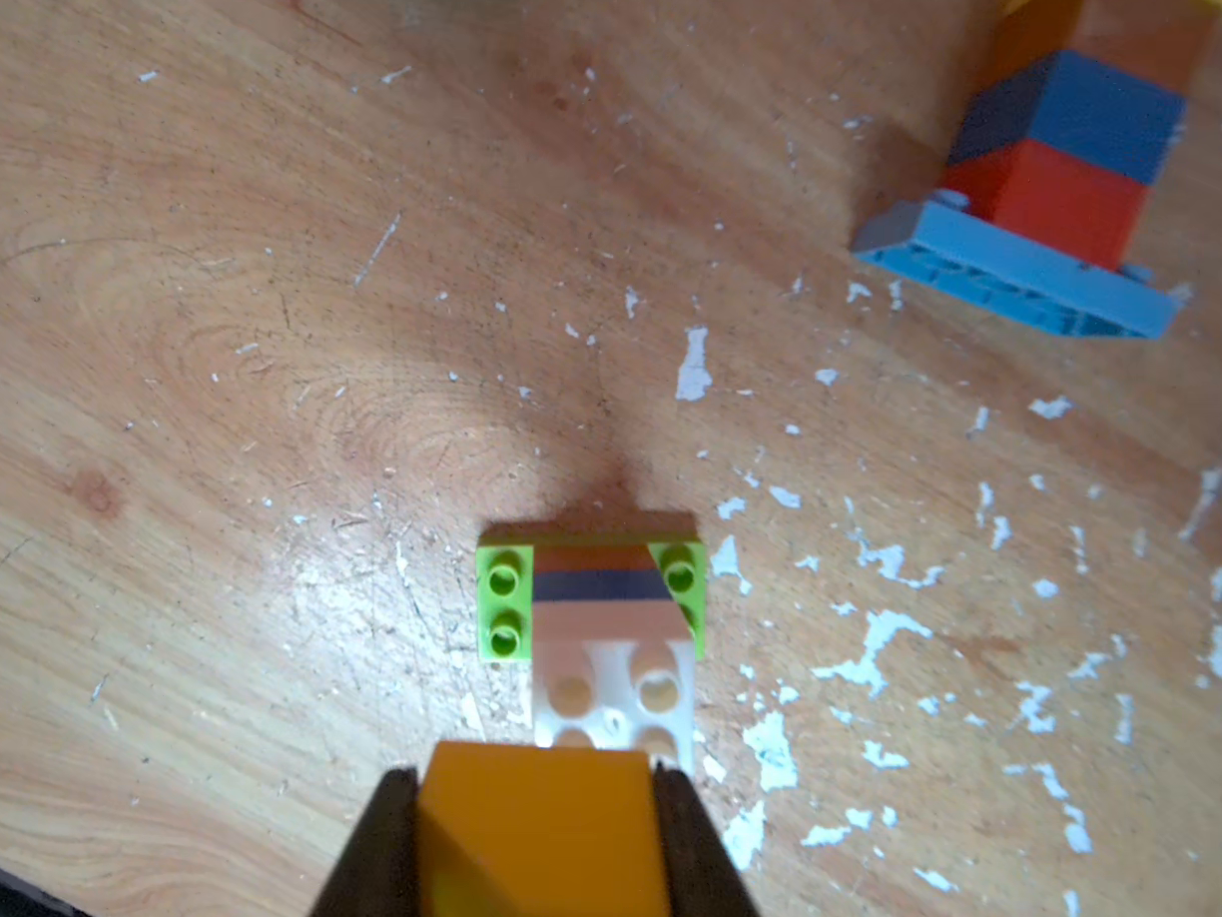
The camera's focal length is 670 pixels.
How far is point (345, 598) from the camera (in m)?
0.20
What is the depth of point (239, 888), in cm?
20.8
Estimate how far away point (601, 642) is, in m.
0.14
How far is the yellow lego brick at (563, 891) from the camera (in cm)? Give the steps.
Physical span ≈ 2.6 cm
Edge pixels: (420, 891), (667, 891)
Span in the image = 667 - 420 = 247 px
Distance from the camera = focal length × physical span / span in the image = 670 × 2.6 / 247 = 7.1 cm
